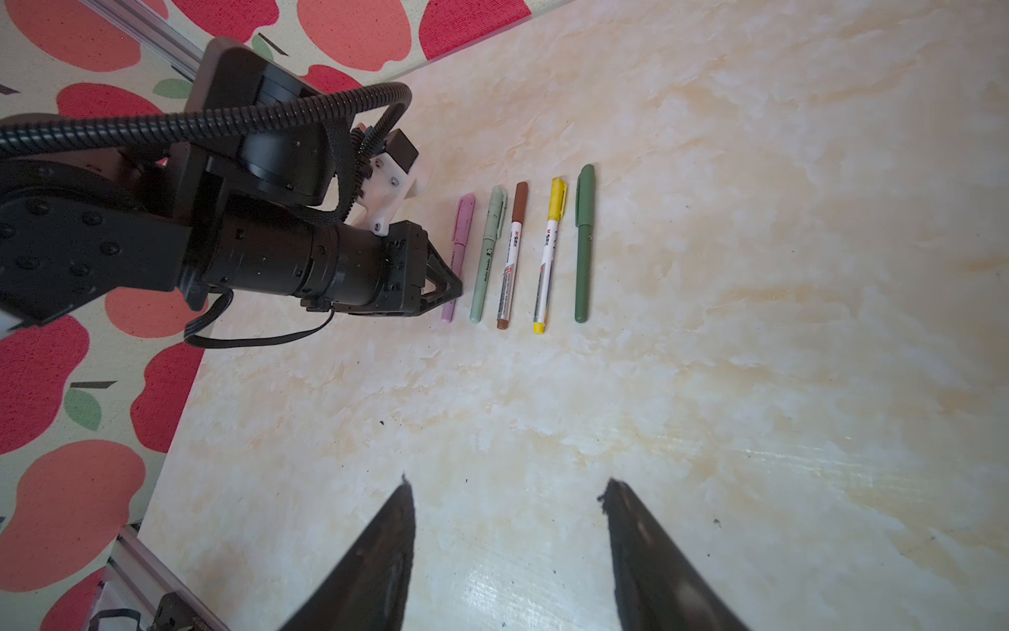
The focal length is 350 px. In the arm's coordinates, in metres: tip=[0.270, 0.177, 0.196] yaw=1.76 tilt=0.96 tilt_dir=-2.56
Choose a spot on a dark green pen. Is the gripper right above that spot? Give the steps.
Dark green pen: pixel (586, 180)
Spot straight below the gripper: (635, 472)
Gap right in the picture ≈ -0.008 m
Gap up in the picture ≈ 0.225 m
Picture right, in the arm's axes = (cos(yaw), sin(yaw)) = (cos(1.76), sin(1.76)) = (-0.188, 0.982)
Picture up, in the arm's axes = (-sin(yaw), cos(yaw)) = (-0.982, -0.188)
Move = gap right × picture right + gap up × picture up = -0.008 × (-0.188, 0.982) + 0.225 × (-0.982, -0.188) = (-0.219, -0.050) m
New position = tip + move = (0.270, 0.177) + (-0.219, -0.050) = (0.051, 0.127) m
Distance to move = √((-0.219)² + (-0.050)²) = 0.225 m
Lined up (within 0.02 m)? 0.225 ≥ 0.02, so no
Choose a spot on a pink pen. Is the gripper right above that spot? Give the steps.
Pink pen: pixel (464, 217)
Spot straight below the gripper: (635, 472)
Gap right in the picture ≈ -0.148 m
Gap up in the picture ≈ 0.240 m
Picture right, in the arm's axes = (cos(yaw), sin(yaw)) = (cos(1.76), sin(1.76)) = (-0.188, 0.982)
Picture up, in the arm's axes = (-sin(yaw), cos(yaw)) = (-0.982, -0.188)
Move = gap right × picture right + gap up × picture up = -0.148 × (-0.188, 0.982) + 0.240 × (-0.982, -0.188) = (-0.208, -0.190) m
New position = tip + move = (0.270, 0.177) + (-0.208, -0.190) = (0.062, -0.013) m
Distance to move = √((-0.208)² + (-0.190)²) = 0.282 m
Lined up (within 0.02 m)? 0.282 ≥ 0.02, so no
